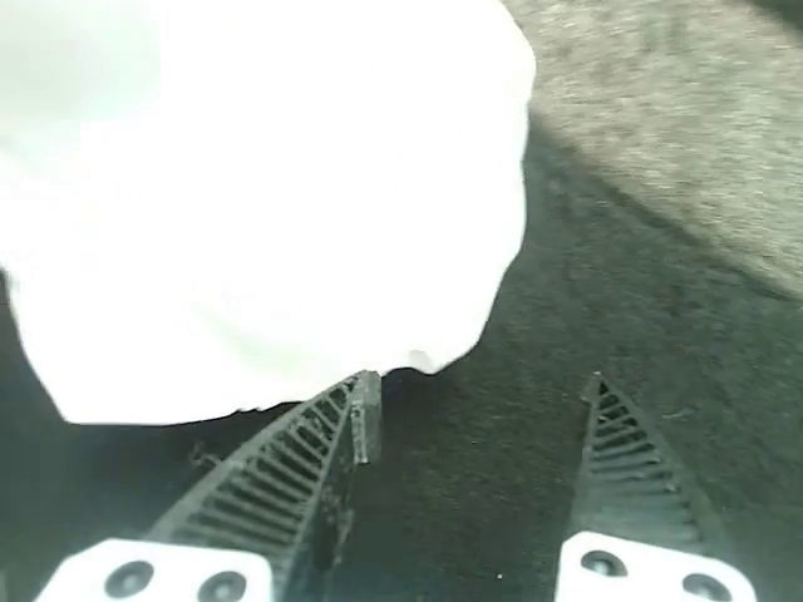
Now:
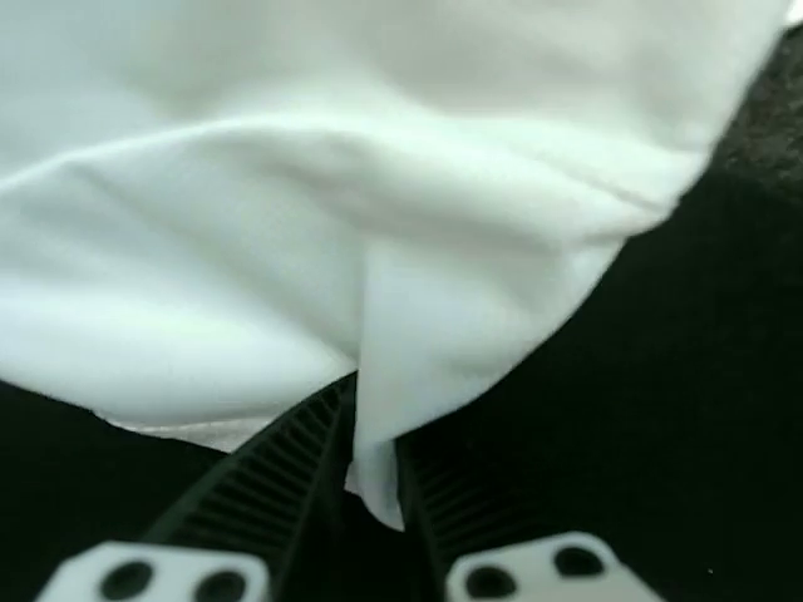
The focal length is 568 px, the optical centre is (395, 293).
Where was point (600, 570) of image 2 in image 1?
on the gripper
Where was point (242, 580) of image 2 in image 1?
on the gripper
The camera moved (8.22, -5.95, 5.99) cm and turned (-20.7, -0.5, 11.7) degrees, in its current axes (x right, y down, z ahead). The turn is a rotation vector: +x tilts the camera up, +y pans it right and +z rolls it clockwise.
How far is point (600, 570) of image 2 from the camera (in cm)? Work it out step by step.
In image 1: it moves with the camera, so can't triangulate
Depth ≈ 9.0 cm
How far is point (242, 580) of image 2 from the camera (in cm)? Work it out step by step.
In image 1: it moves with the camera, so can't triangulate
Depth ≈ 8.8 cm
